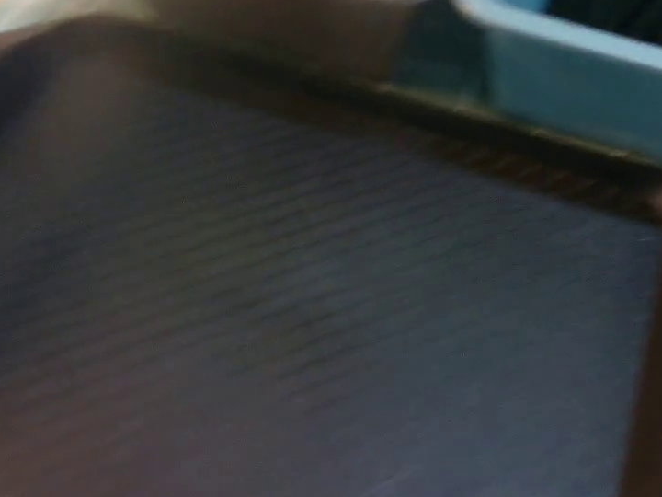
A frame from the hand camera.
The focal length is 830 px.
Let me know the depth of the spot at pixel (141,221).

44.0 cm.

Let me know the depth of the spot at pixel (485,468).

34.9 cm.

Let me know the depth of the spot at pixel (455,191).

44.5 cm.

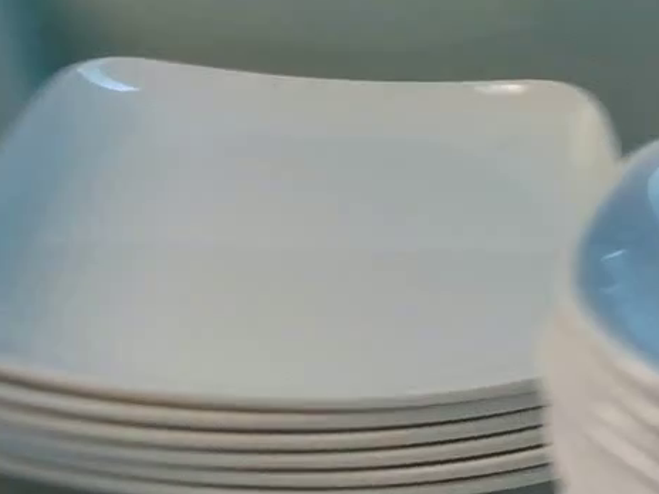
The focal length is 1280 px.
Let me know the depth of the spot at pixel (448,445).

38.2 cm.

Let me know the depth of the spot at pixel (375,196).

50.7 cm.

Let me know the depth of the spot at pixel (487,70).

59.2 cm.

